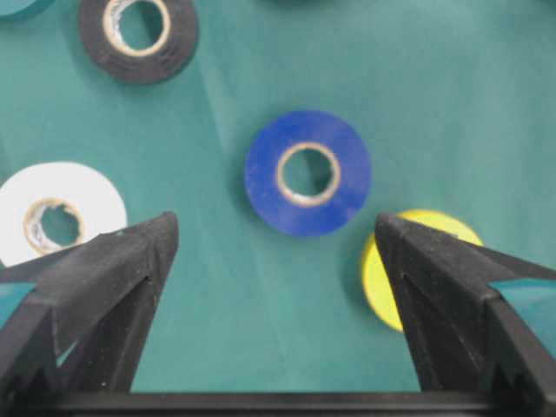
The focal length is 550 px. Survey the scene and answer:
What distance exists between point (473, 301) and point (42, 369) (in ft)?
0.250

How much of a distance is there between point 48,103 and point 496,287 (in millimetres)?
306

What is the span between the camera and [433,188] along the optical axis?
1.131ft

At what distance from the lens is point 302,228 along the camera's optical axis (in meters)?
0.330

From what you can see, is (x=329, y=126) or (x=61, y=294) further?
(x=329, y=126)

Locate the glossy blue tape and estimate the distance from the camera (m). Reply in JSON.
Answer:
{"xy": [308, 172], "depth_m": 0.343}

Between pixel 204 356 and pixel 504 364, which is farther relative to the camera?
pixel 204 356

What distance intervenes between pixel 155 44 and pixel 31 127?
0.095 m

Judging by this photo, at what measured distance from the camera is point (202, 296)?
35.4 cm

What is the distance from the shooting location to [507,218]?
347 millimetres

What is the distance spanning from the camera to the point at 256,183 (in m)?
0.328

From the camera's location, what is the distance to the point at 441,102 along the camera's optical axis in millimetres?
338

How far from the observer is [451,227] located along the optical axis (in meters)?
0.327

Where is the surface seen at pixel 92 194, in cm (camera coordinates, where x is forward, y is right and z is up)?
(32.6, -10.5, 0.6)

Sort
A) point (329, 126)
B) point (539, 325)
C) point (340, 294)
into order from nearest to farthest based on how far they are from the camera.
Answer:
point (539, 325)
point (329, 126)
point (340, 294)

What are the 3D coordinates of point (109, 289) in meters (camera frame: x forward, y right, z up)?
(0.112, -0.033, -0.017)

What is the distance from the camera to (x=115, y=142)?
34.0cm

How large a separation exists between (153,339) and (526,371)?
0.302 metres
